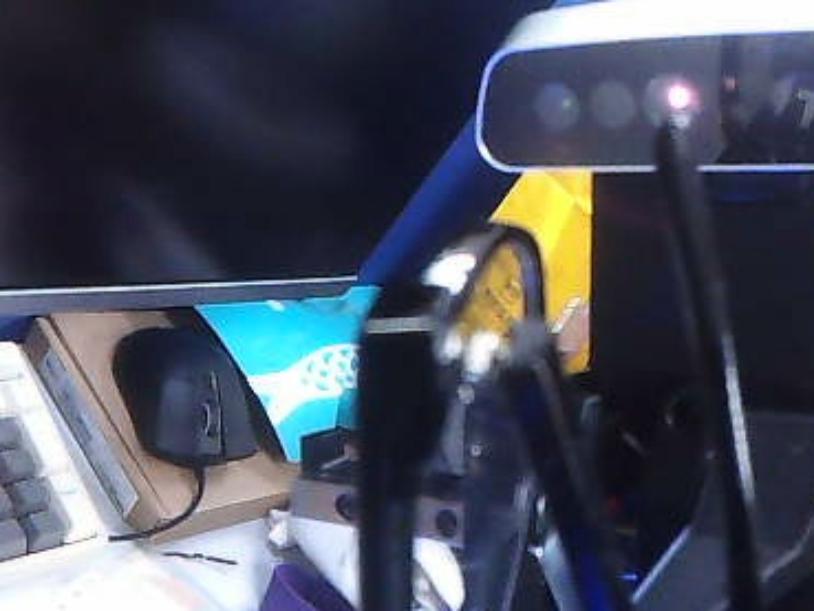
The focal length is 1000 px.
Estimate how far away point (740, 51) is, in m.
0.153
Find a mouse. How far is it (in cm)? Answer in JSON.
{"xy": [179, 382], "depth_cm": 63.0}
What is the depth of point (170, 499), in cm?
59.9
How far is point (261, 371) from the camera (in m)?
0.677
